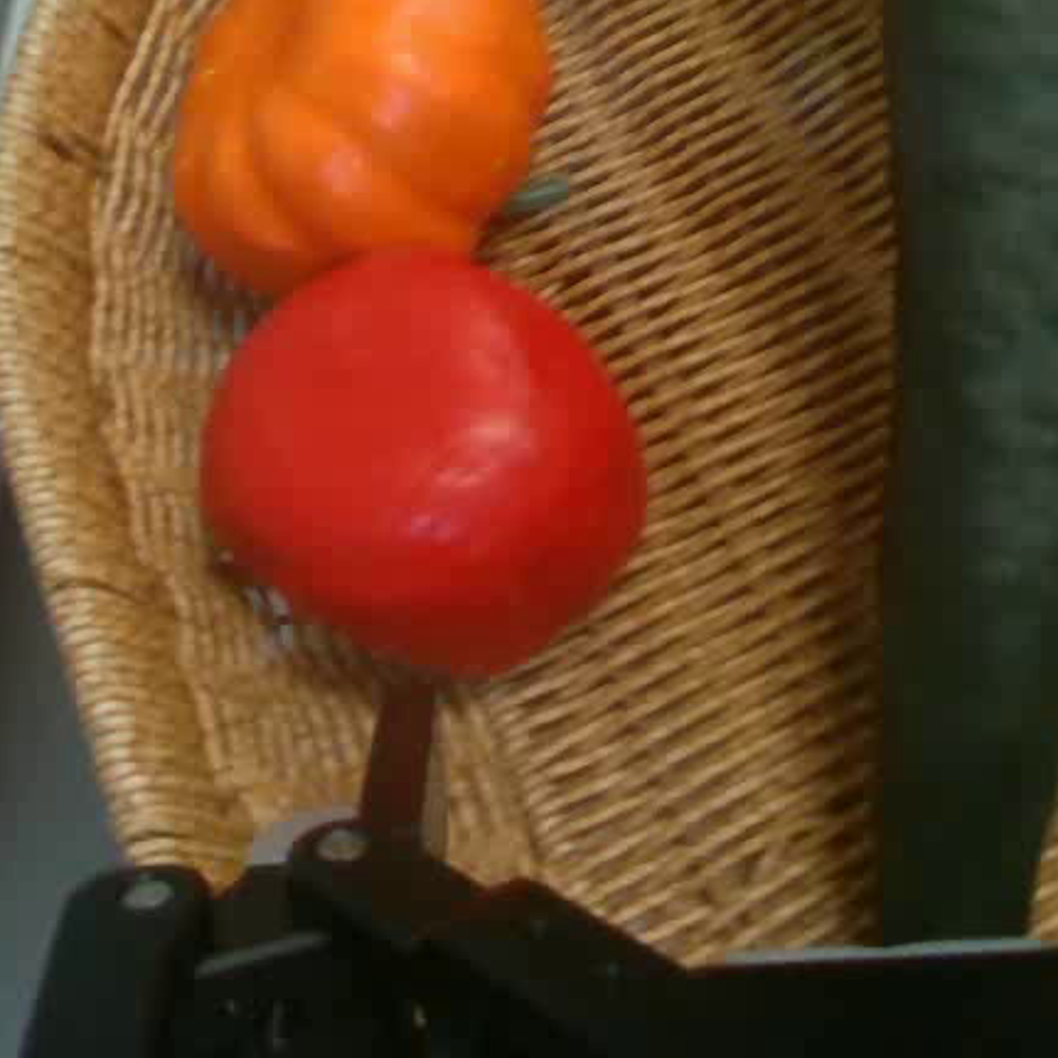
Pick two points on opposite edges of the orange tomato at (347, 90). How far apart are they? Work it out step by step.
Real size ≈ 7.4 cm
Edges: (174, 130), (546, 46)
Size in pixels = √((546 − 174)² + (130 − 46)²) = 381 px
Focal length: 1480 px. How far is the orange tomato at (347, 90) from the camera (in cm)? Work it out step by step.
Depth = focal length × real size / size in pixels = 1480 × 7.4 / 381 = 28.7 cm
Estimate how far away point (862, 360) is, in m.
0.29
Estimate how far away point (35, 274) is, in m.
0.30
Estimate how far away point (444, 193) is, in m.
0.28
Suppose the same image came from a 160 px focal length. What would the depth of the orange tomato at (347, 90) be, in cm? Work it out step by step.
Depth = focal length × real size / size in pixels = 160 × 7.4 / 381 = 3.1 cm
